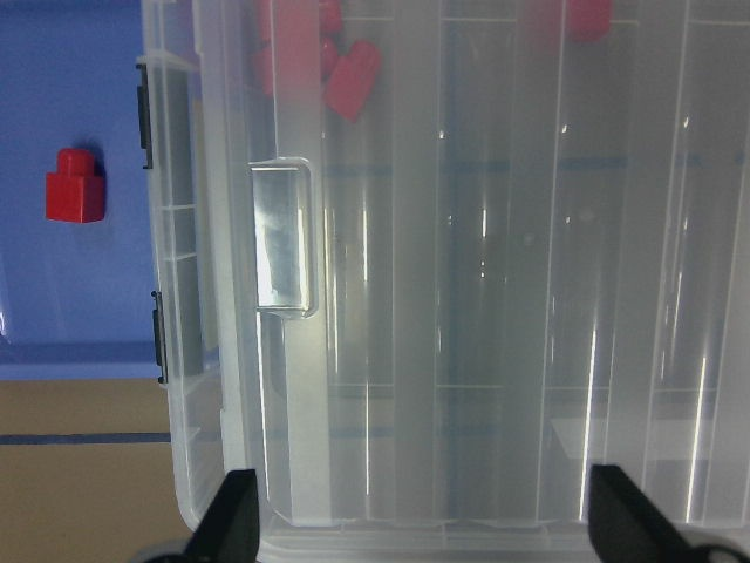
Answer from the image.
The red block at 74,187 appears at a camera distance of 0.426 metres.
